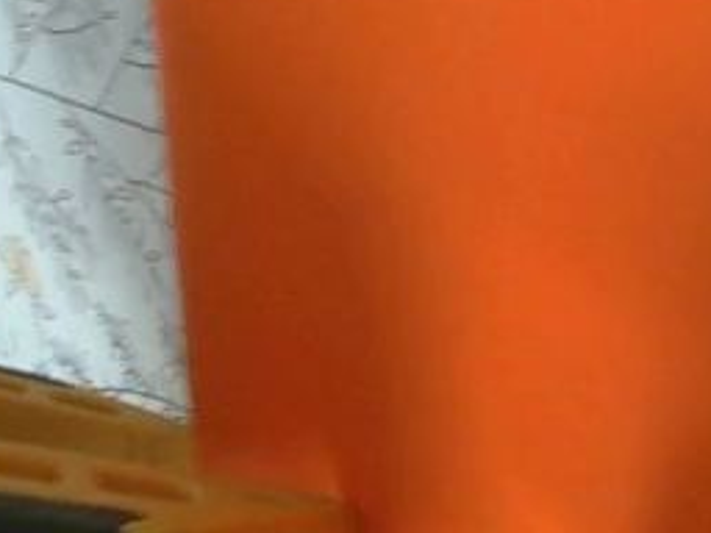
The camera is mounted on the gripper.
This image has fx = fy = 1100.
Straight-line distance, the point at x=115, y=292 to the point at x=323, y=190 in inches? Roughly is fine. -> about 3 inches
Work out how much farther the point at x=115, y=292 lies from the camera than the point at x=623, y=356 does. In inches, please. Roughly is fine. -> about 4 inches
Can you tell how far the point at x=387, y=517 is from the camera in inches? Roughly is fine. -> about 5 inches
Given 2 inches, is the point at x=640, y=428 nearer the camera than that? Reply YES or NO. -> NO
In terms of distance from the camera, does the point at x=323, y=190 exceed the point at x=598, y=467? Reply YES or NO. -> YES
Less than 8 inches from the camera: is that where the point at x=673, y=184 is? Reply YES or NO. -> YES
